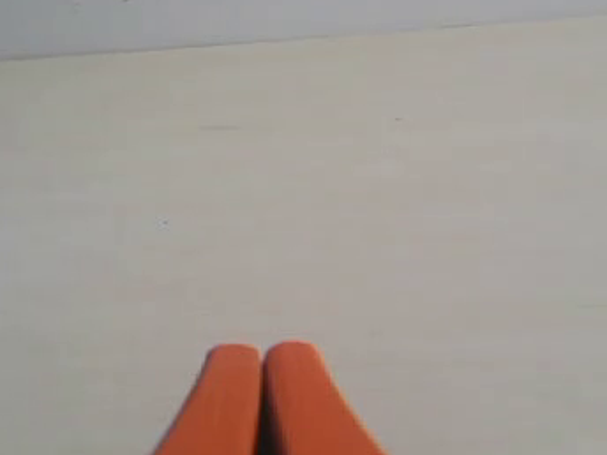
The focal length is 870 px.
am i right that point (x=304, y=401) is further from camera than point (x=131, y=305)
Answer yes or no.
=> no
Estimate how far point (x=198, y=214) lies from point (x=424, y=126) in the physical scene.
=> As the crow flies, point (x=424, y=126) to point (x=198, y=214) is 16.5 centimeters.
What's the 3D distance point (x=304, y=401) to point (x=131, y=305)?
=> As the crow flies, point (x=304, y=401) to point (x=131, y=305) is 33.8 centimeters.
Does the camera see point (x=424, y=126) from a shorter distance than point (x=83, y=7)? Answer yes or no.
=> yes
